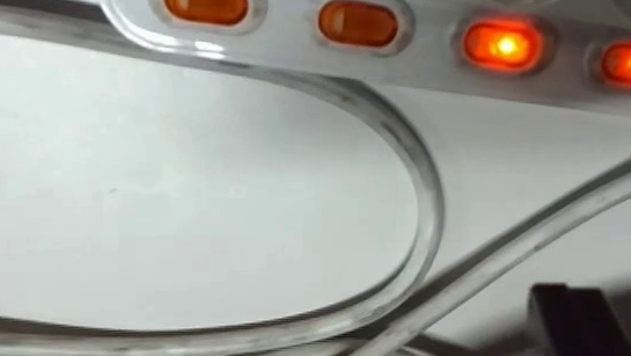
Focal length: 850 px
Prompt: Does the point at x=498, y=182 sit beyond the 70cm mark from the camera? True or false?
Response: False

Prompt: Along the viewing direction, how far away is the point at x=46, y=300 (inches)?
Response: 12.4in

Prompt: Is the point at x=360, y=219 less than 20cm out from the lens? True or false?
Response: False

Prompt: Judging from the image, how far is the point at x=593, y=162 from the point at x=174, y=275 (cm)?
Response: 15.6cm

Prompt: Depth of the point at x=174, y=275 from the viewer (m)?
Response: 0.311m

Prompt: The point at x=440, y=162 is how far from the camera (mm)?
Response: 297mm

